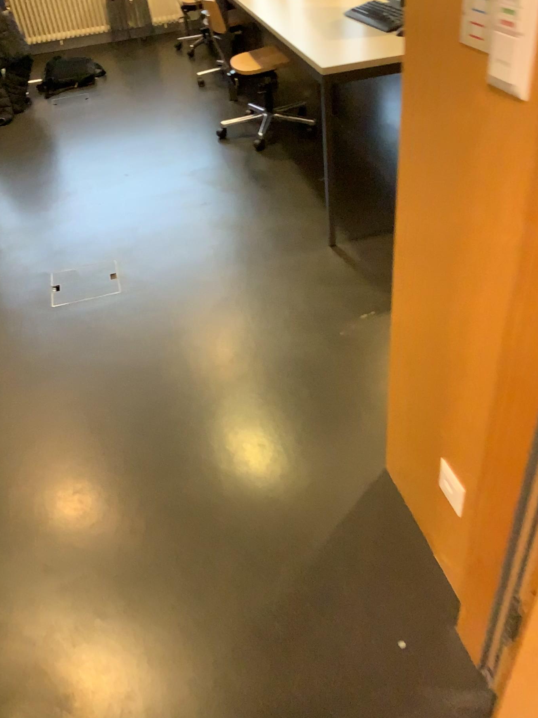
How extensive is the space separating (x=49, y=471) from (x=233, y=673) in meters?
0.83

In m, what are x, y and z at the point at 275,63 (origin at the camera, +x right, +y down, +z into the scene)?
(0.04, -1.72, 3.64)

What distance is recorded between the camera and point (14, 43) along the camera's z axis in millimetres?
4450

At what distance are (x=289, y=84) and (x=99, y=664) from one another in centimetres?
388

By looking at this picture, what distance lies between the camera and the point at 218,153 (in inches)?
145

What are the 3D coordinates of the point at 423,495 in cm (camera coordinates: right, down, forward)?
(37, 32, 150)

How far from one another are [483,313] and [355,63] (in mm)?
1697

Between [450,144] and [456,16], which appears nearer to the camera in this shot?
[456,16]

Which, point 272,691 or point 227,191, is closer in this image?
point 272,691

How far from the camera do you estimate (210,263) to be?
8.90 feet

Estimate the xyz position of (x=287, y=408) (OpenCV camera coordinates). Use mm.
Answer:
(57, 156, 1979)

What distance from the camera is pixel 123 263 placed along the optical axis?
2.77 metres

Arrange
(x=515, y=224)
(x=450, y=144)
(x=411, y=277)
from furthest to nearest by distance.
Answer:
1. (x=411, y=277)
2. (x=450, y=144)
3. (x=515, y=224)

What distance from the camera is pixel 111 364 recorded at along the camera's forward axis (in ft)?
7.32

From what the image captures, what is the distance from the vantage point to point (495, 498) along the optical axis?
1.05m

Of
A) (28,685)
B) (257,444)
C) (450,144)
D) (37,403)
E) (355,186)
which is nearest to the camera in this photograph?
(450,144)

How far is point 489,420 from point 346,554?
694 mm

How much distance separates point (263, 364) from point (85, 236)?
4.42ft

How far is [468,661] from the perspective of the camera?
1.33 m

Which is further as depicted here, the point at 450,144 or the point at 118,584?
the point at 118,584

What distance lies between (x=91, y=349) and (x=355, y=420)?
1.02 meters

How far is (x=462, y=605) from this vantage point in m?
1.33

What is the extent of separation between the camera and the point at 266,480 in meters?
1.77
